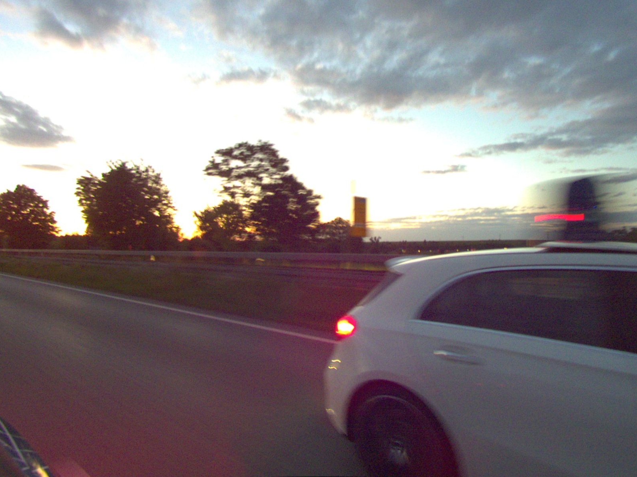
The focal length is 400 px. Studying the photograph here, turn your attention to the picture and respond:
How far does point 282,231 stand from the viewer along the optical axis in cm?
2896

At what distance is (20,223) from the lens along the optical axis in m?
76.4

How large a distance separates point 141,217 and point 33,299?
35.0 m

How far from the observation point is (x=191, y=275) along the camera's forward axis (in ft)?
41.6

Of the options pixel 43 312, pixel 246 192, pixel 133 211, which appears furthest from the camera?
pixel 133 211

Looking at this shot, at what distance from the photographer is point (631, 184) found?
36.4 ft

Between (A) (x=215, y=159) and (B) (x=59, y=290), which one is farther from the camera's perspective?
(A) (x=215, y=159)

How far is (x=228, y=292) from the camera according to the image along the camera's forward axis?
10.1 m

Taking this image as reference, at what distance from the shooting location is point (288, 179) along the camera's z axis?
30.2m

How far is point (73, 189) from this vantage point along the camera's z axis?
50281 mm

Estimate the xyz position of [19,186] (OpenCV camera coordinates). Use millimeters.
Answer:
(-58976, -10028, 78968)

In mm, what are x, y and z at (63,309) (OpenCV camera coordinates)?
(-5827, 1578, 9141)

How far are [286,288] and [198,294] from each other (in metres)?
2.34

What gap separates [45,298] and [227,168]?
21.9 metres

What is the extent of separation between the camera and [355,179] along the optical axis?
80.7ft

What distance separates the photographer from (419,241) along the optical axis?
278 centimetres

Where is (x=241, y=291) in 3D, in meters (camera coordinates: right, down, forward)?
(-2.04, 1.36, 10.56)

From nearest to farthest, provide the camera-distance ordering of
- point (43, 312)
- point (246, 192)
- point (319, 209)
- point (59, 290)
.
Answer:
point (43, 312)
point (59, 290)
point (319, 209)
point (246, 192)

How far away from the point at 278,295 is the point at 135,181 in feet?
140

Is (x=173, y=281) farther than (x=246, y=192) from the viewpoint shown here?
No

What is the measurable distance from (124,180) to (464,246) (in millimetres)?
46989

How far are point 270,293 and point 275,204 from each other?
19149 mm

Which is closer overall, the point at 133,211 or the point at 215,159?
the point at 215,159
